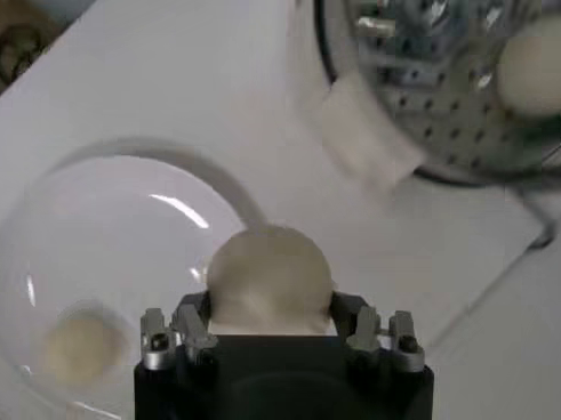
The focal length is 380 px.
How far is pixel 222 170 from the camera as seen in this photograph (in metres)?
0.45

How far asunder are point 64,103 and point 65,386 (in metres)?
0.34

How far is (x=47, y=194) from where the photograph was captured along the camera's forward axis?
1.335 feet

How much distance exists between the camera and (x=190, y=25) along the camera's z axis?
0.42 meters

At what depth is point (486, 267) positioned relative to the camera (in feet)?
1.76

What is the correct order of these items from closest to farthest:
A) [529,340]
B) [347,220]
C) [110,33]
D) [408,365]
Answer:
[408,365] → [110,33] → [347,220] → [529,340]

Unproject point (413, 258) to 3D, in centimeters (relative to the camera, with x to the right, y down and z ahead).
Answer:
(17.6, 6.5, 51.3)

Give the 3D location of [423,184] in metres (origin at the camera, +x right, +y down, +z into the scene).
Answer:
(0.185, -0.033, 0.502)

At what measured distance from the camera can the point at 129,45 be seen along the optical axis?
41.3cm

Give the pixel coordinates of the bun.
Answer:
(270, 274)

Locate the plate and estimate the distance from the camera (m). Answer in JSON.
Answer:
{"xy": [102, 257], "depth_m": 0.435}

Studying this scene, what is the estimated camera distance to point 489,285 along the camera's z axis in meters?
0.54

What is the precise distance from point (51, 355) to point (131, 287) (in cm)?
12.7

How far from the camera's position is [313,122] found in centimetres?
46.3

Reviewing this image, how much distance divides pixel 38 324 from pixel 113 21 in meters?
0.37

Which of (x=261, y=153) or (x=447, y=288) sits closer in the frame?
(x=261, y=153)

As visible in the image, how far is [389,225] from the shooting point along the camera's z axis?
50.1 centimetres

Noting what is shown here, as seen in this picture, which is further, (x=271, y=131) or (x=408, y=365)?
(x=271, y=131)

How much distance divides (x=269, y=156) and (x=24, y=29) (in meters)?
0.98
